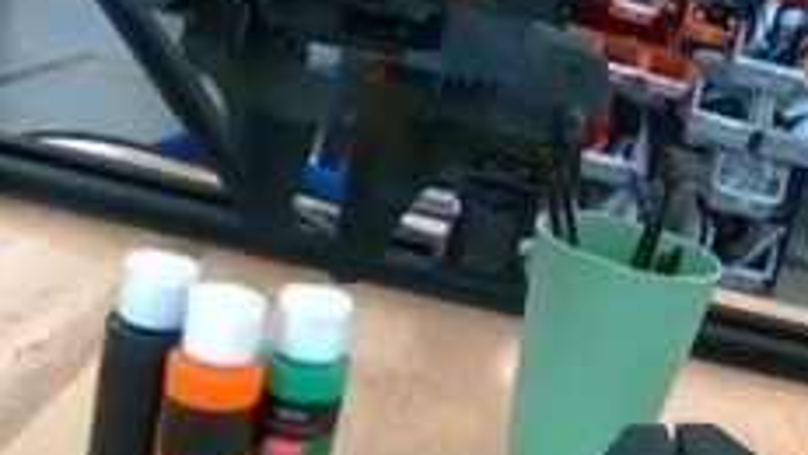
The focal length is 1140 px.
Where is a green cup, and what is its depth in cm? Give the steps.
Location: (610, 362)
Edge pixels: (523, 340), (669, 388)
Size in pixels = √((669 - 523)² + (388 - 340)²) = 154 px
Physical size ≈ 6.7 cm
Distance = focal length · physical size / size in pixels = 1140 · 6.7 / 154 = 49.6 cm
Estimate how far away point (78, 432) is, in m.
0.48
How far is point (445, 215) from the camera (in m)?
0.87
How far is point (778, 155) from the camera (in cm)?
223.5
